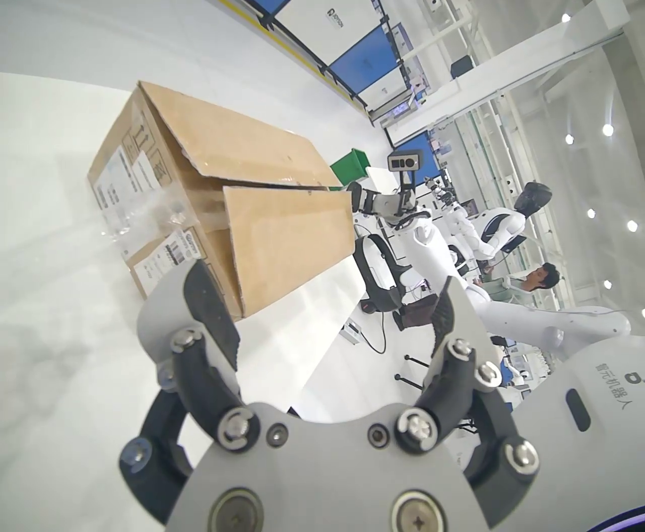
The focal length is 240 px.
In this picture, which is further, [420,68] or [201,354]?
[420,68]

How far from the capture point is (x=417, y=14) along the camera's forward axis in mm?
4046

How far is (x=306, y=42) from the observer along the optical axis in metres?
2.776

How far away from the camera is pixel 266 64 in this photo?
216.9 centimetres

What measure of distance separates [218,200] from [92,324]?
0.199m

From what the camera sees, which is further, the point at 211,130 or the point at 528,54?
the point at 528,54

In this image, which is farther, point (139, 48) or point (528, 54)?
point (528, 54)

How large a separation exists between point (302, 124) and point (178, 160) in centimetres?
261.8

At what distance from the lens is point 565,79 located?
145.90 inches

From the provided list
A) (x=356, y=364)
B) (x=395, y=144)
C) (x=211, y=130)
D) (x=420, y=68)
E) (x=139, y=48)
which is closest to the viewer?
(x=211, y=130)

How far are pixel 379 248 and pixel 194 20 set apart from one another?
2.137 m

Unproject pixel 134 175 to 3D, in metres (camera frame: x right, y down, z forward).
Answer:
(-0.199, -0.092, 0.236)

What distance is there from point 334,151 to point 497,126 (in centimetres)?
395.1

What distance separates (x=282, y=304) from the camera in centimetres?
50.6

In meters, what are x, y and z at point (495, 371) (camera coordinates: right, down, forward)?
(0.055, 0.035, 0.078)

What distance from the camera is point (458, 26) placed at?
399.1cm

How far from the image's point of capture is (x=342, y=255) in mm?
431

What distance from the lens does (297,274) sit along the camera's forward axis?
11.90 inches

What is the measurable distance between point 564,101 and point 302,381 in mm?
6422

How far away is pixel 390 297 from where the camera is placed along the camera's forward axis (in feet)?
6.701

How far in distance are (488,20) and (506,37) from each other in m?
0.461

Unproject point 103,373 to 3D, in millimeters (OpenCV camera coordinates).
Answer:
(-245, 117, 245)

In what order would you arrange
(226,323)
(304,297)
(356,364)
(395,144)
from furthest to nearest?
1. (395,144)
2. (356,364)
3. (304,297)
4. (226,323)
